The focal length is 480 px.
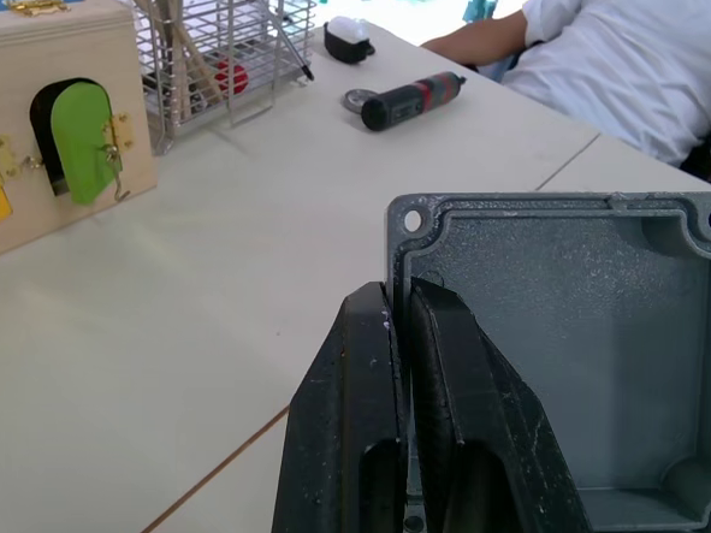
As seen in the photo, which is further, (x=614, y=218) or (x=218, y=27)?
(x=218, y=27)

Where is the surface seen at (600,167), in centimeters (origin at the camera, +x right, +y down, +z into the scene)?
(26.6, -10.7, 51.0)

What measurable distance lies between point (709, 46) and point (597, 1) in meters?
0.20

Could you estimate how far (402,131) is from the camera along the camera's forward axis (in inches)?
18.93

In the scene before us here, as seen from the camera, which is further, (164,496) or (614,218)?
(164,496)

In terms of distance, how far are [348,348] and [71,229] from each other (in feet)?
1.00

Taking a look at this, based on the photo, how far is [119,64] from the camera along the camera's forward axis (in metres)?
0.28

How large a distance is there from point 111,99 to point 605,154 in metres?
0.50

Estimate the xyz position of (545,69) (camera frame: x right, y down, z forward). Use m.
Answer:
(0.348, -0.362, 0.855)

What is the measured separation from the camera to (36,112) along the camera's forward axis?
25.1 cm

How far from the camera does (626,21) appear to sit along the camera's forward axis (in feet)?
2.65

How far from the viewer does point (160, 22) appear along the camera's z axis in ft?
1.08

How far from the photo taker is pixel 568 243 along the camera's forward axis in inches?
4.03

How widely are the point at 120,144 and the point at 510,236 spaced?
28.5 centimetres

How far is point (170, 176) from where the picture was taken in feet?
1.20

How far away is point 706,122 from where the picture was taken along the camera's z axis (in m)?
0.82

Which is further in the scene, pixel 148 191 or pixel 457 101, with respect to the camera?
pixel 457 101

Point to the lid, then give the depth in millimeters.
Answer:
[567,344], 107 millimeters
